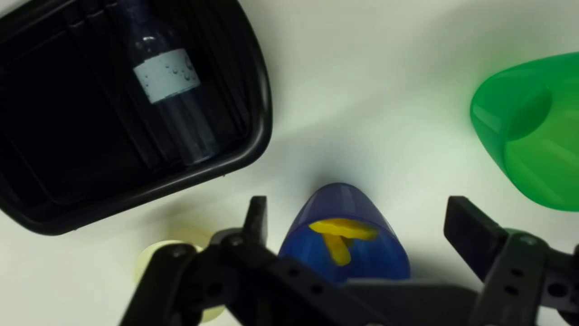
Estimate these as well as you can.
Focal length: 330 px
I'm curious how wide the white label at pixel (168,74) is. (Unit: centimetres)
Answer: 3.6 cm
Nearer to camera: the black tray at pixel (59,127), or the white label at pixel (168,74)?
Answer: The white label
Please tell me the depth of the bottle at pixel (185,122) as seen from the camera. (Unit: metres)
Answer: 0.230 m
